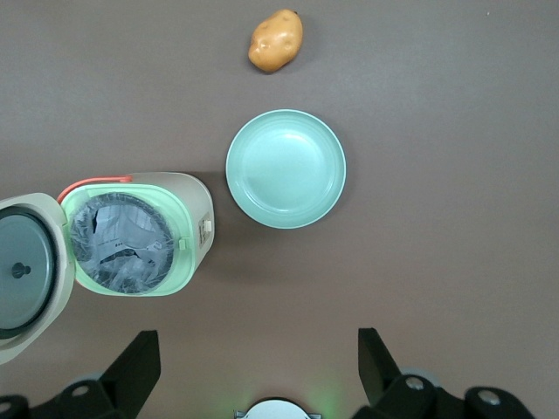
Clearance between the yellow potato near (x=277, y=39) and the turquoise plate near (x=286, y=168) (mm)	57
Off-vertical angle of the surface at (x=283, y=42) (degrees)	72
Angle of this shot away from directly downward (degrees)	14
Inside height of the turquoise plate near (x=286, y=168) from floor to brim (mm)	14
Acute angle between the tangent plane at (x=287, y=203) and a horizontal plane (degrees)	4
